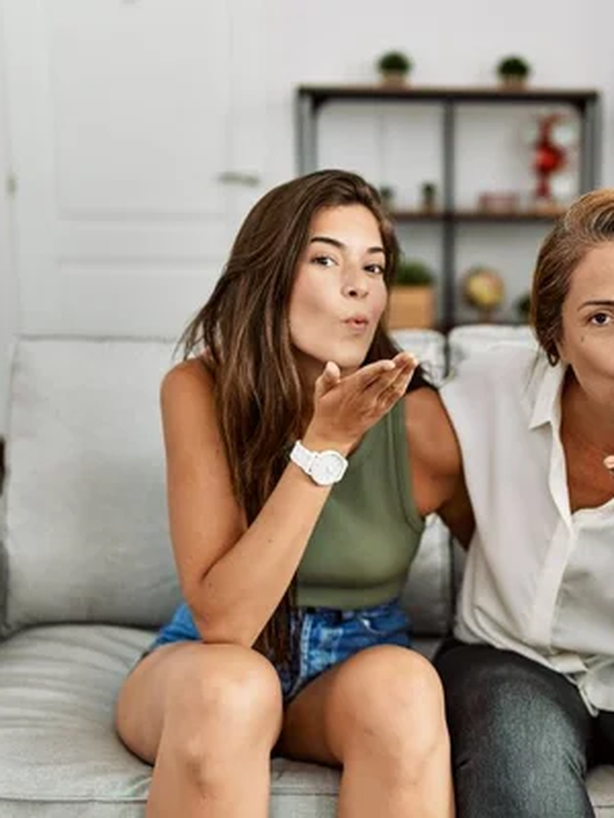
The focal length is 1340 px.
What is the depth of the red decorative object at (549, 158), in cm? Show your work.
Endpoints: (549, 113), (549, 201)
Actual span ≈ 29.8 cm
Span in the image = 201 − 113 = 88 px
Depth = focal length × actual span ÷ span in the image = 1340 × 29.8 ÷ 88 = 453.8 cm
